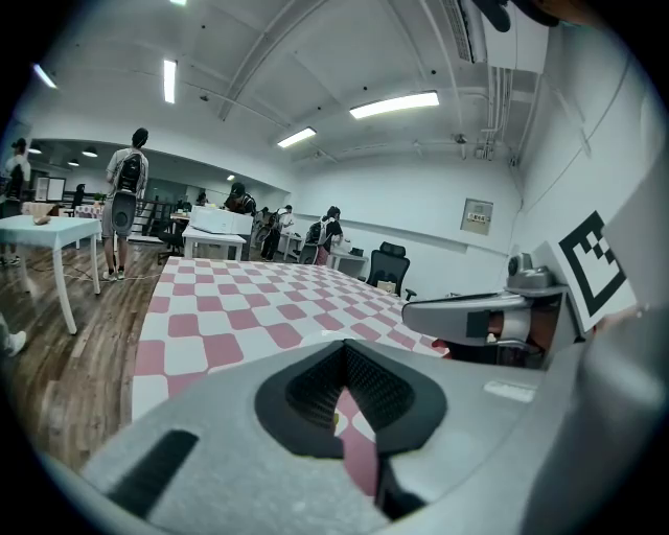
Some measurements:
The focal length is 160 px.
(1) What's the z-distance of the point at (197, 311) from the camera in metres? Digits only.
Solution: 0.29
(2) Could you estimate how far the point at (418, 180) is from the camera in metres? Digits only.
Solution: 2.56
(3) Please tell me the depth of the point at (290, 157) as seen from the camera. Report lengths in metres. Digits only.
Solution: 4.22
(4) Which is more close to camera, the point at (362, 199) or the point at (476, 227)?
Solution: point at (476, 227)
